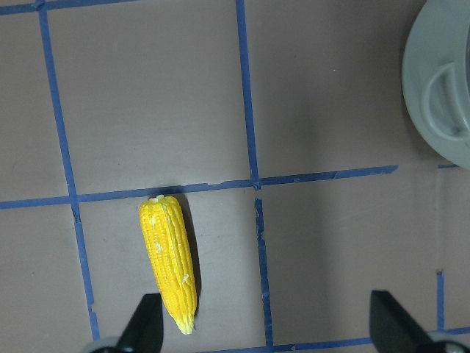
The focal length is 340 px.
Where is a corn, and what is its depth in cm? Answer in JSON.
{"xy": [162, 223], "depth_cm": 40.4}
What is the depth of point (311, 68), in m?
0.42
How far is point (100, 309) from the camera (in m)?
0.47
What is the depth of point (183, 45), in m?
0.42
